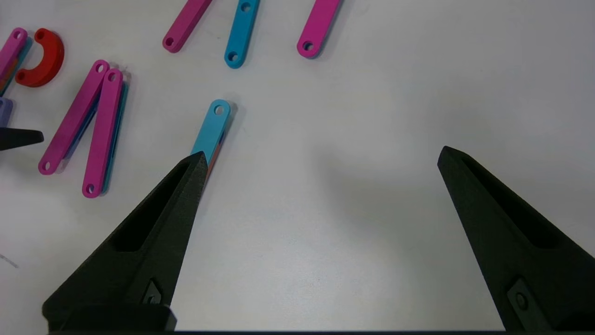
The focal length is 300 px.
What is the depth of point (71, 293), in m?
0.065
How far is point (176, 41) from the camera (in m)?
0.293
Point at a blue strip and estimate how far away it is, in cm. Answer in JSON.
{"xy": [209, 137], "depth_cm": 26.6}
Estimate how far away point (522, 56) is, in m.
0.234
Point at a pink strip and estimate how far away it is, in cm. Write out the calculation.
Position in the image: (87, 93)
Opposite edges: (44, 174), (105, 61)
Apparent size = √((105 − 44)² + (174 − 61)²) = 128 px
Real size ≈ 12.8 cm
Distance from the camera = focal length × real size / apparent size = 300 × 12.8 / 128 = 30.0 cm
